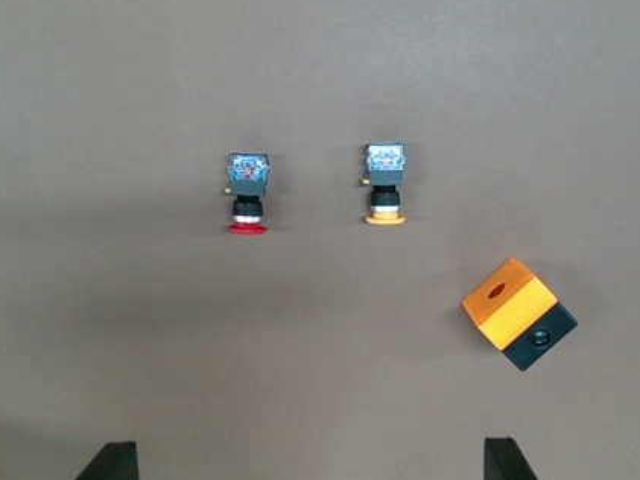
<question>What's the actual width across the small orange-and-black block?
(a) 3.7cm
(b) 1.9cm
(c) 1.0cm
(d) 7.1cm</question>
<answer>d</answer>
<question>Say the depth of the small orange-and-black block.
(a) 336.3cm
(b) 99.6cm
(c) 183.0cm
(d) 54.2cm</question>
<answer>d</answer>
